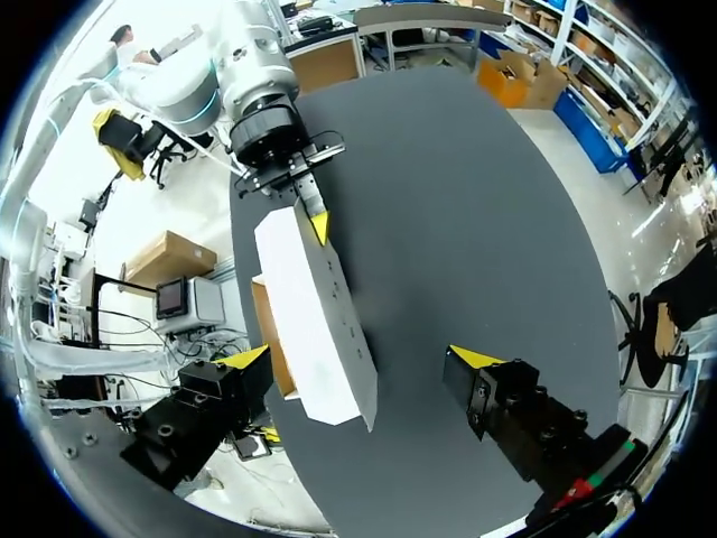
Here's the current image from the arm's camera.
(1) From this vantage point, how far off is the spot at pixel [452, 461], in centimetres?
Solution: 26.9 centimetres
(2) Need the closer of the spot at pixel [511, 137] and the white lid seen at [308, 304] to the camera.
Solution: the white lid seen at [308, 304]
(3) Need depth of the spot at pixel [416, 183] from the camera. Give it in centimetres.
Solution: 39.1 centimetres
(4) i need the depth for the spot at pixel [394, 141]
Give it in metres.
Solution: 0.422 metres
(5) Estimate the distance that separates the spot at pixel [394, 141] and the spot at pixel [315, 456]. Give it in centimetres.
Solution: 60.3 centimetres
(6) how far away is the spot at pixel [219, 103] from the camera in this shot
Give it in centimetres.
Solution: 27.3 centimetres
